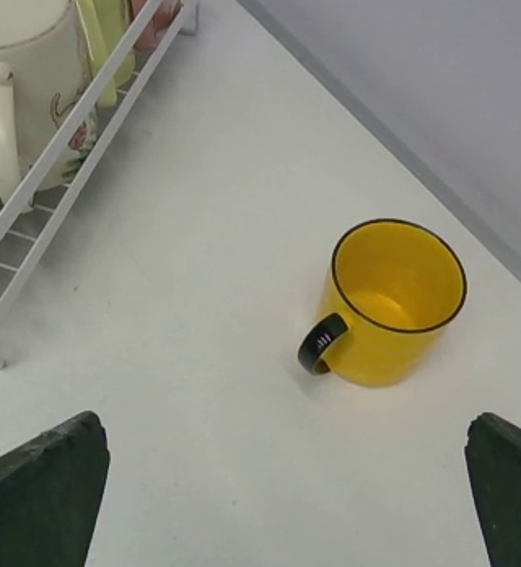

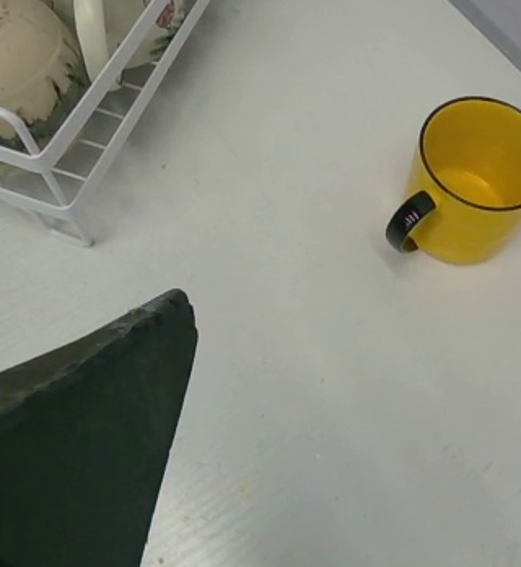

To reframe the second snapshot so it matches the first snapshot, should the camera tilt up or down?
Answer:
up
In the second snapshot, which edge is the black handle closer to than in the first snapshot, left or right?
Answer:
right
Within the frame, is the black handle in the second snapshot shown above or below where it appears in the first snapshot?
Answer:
above
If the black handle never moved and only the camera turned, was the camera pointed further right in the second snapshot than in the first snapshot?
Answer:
no
